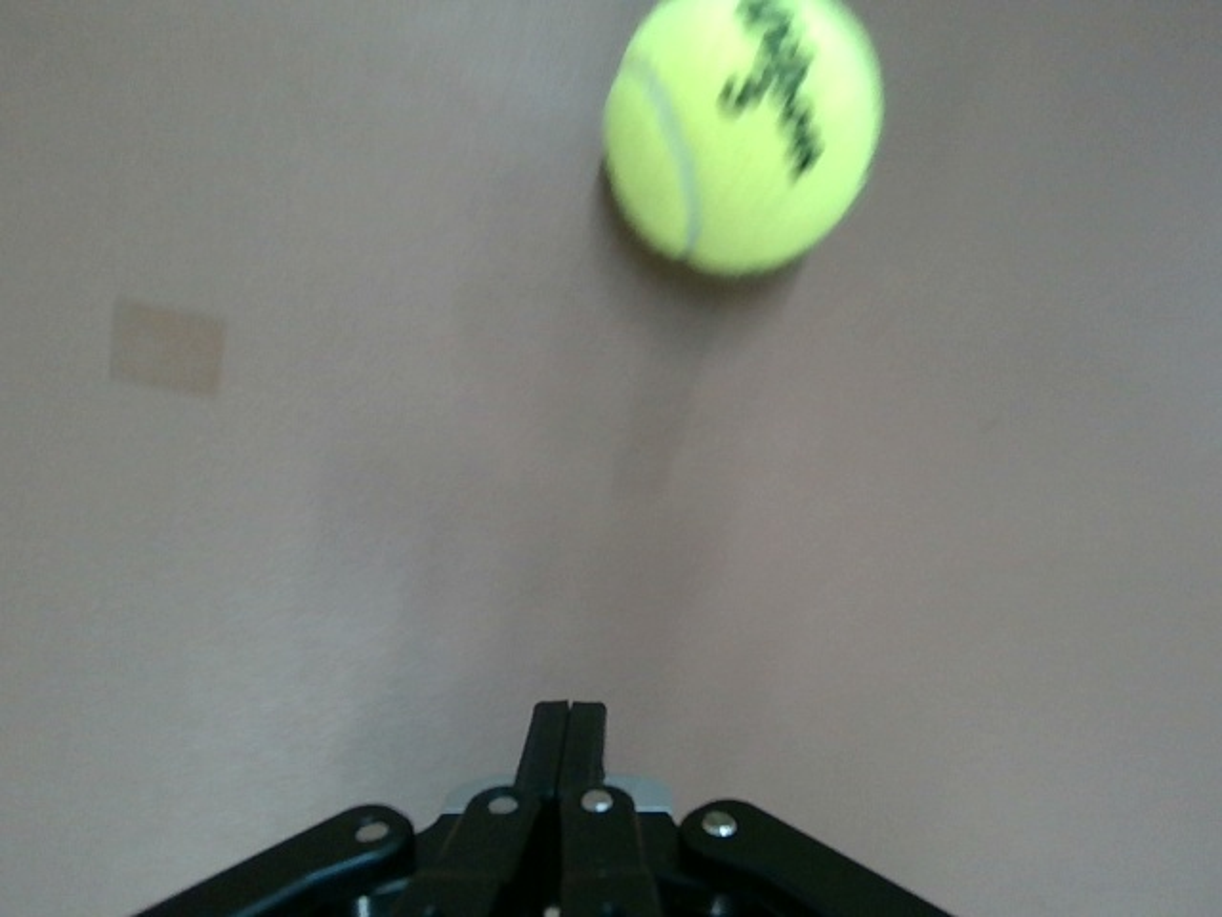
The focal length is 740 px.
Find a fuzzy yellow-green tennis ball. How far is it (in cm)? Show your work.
Pixel: (745, 104)
Edge pixels: (606, 137), (877, 137)
Size in pixels = 877 - 606 = 271 px
Actual size: about 6.6 cm
Distance = focal length * actual size / size in pixels = 740 * 6.6 / 271 = 18.0 cm
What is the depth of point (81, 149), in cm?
19.9
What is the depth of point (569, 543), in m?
0.240
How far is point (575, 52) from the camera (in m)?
0.211
